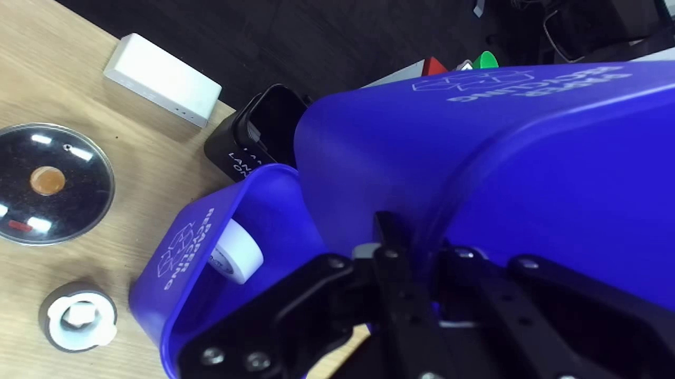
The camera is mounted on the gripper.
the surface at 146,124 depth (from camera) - 69.9 centimeters
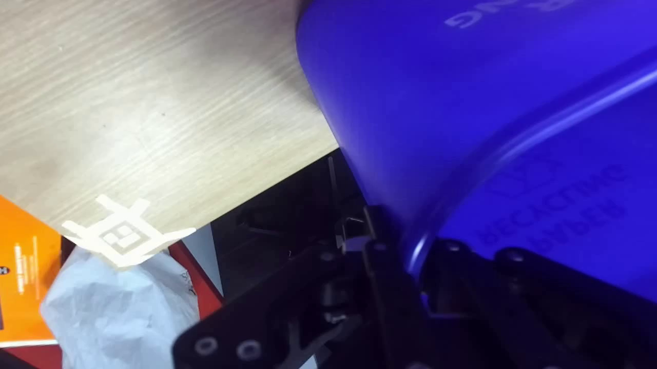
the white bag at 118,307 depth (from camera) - 54.9 centimeters
